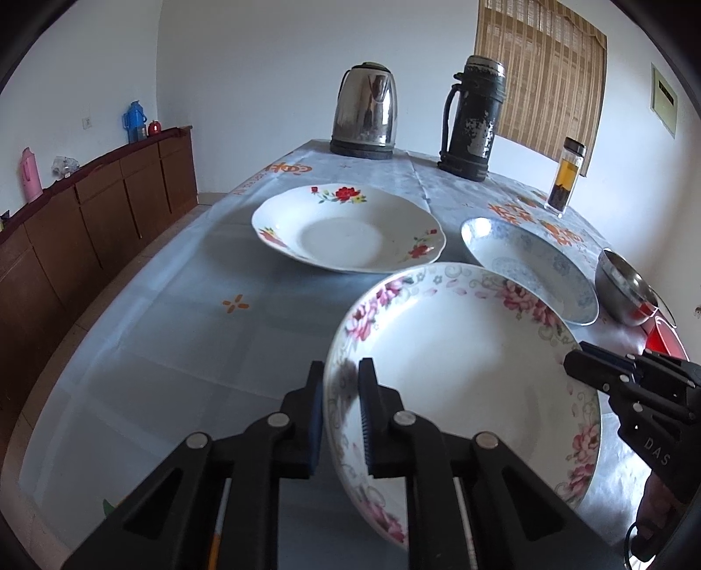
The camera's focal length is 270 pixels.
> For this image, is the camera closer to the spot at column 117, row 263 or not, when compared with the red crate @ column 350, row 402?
I don't see the red crate anywhere in the frame.
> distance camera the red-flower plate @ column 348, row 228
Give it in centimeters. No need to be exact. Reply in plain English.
About 28 centimeters.
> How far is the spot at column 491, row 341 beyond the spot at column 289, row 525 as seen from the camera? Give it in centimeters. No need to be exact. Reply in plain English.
Estimated 7 centimeters.
